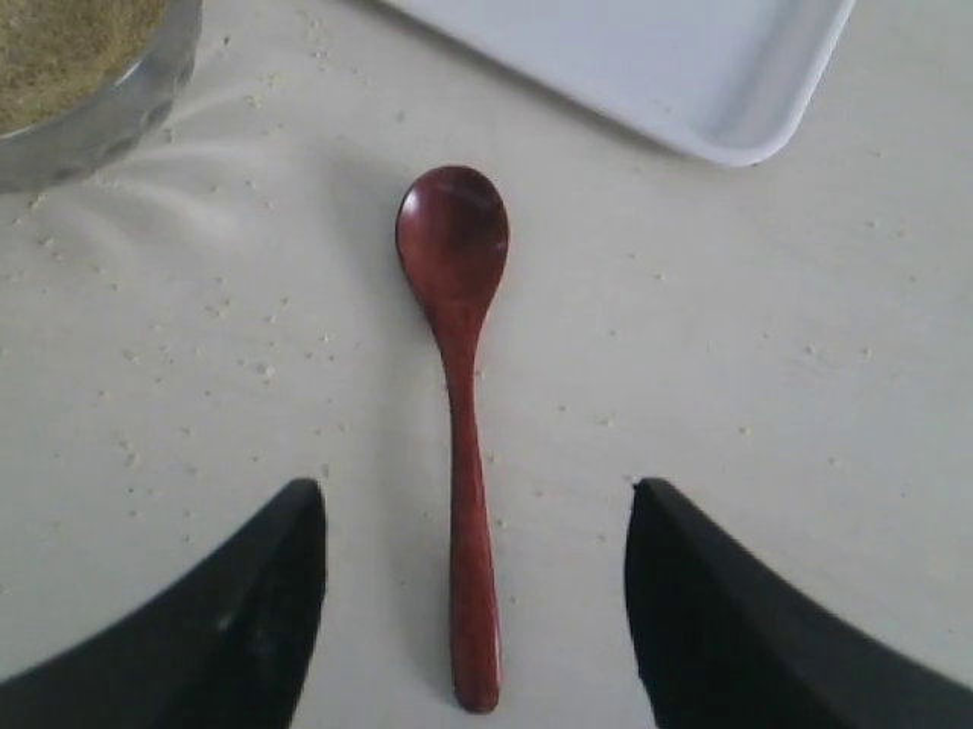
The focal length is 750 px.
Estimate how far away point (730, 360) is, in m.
0.28
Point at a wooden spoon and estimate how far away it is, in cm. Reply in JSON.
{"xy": [450, 231], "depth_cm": 27.2}
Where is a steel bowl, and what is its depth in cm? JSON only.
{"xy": [58, 151], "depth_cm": 22.5}
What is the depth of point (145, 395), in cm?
26.0
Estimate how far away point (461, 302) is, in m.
0.27
